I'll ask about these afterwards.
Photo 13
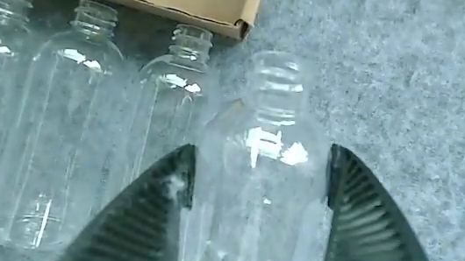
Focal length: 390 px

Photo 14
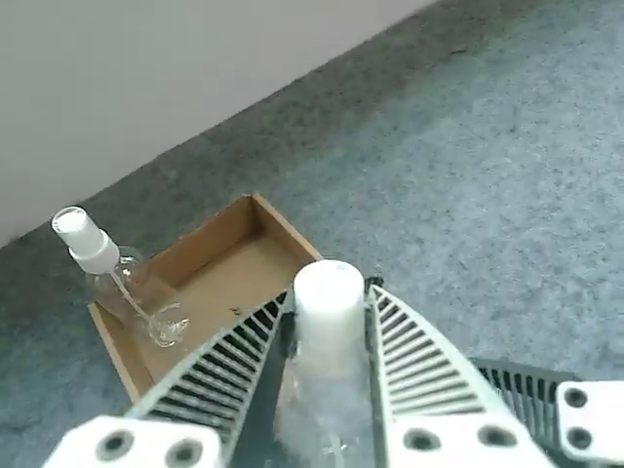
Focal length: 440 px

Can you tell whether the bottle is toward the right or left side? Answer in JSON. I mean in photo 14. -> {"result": "left"}
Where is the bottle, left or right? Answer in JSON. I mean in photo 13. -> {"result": "left"}
